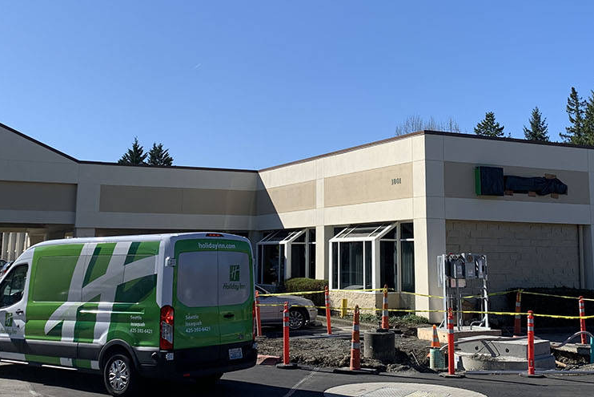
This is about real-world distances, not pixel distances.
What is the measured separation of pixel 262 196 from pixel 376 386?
68.3ft

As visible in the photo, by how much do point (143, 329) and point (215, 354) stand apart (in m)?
1.21

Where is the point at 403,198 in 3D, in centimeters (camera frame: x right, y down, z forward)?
(362, 0, 2301)

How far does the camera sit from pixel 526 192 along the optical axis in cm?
2336

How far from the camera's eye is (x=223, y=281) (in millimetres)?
11213

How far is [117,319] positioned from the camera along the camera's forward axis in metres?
10.8

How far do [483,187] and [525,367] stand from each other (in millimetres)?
9392

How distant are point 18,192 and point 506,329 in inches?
789

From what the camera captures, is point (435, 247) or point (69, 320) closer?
point (69, 320)

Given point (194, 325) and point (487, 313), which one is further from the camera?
point (487, 313)

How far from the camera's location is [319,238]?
27.3 meters

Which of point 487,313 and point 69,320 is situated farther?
point 487,313

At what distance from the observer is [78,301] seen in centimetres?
1152

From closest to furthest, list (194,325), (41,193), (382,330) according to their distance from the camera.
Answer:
(194,325), (382,330), (41,193)

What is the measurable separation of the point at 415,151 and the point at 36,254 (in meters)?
13.4

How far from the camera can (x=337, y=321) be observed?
23.1m

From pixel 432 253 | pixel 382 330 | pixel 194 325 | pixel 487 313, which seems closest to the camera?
pixel 194 325

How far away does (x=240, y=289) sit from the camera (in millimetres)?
11511

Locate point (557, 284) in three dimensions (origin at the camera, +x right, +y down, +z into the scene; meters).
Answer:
(9.24, 3.04, 23.79)

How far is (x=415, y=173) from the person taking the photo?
22.5 meters

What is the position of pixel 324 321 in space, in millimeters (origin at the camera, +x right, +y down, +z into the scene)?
(950, 4141, 23178)

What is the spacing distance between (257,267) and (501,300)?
1235cm

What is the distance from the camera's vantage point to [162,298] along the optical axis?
1037 centimetres
